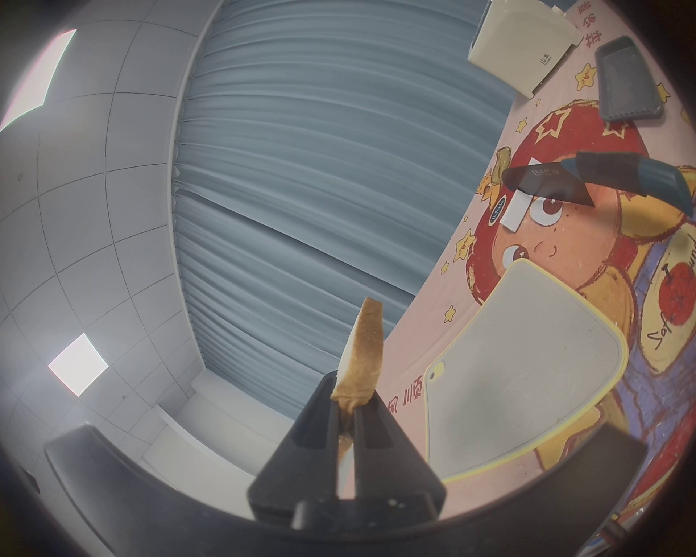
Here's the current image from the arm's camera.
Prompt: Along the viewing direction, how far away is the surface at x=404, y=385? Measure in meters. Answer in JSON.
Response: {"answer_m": 0.367}

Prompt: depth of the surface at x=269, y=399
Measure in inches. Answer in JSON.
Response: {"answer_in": 97.3}

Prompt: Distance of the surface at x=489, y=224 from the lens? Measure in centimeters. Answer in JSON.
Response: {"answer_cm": 30.0}

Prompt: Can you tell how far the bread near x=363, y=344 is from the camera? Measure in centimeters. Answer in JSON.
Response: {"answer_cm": 7.6}

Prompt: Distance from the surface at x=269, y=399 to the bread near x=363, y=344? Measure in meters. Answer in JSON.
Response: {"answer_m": 3.257}

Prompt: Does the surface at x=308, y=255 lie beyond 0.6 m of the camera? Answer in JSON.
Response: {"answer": true}

